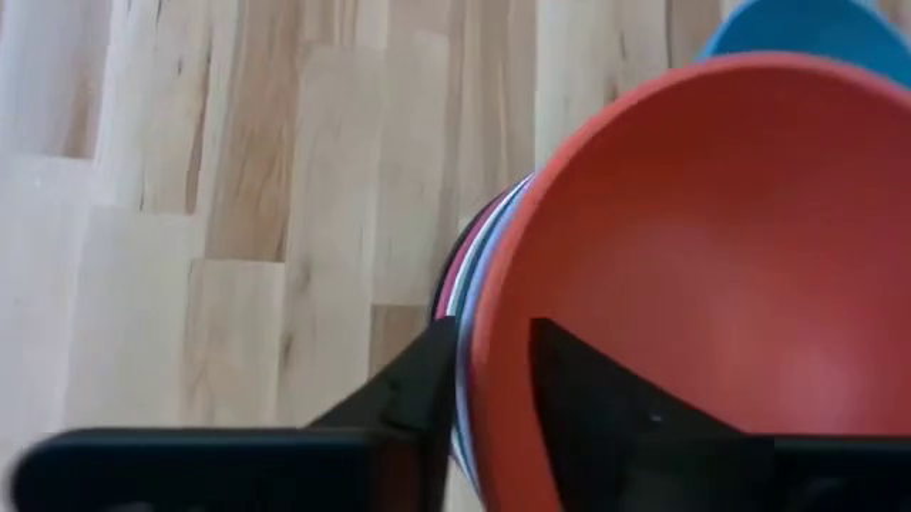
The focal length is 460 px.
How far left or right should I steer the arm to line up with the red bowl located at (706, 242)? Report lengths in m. 0.072 m right
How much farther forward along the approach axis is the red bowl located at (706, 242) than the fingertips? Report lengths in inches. roughly 1.9 in
